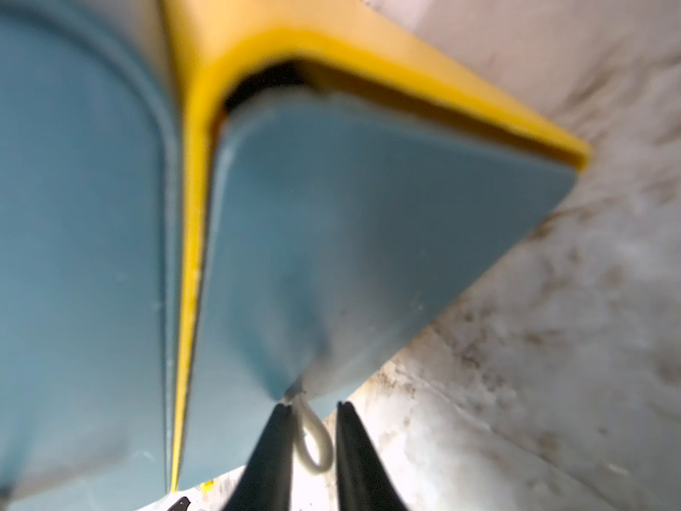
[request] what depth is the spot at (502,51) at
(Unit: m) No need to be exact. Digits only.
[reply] 0.08
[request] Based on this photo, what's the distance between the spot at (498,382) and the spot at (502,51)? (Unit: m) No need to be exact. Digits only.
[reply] 0.08
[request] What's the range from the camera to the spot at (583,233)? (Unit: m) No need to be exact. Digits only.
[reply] 0.07
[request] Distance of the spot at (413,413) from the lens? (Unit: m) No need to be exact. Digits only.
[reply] 0.11
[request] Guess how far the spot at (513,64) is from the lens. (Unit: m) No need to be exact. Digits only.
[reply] 0.08
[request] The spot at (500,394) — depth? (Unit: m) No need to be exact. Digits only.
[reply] 0.08
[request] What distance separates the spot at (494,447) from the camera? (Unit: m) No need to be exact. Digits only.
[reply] 0.08
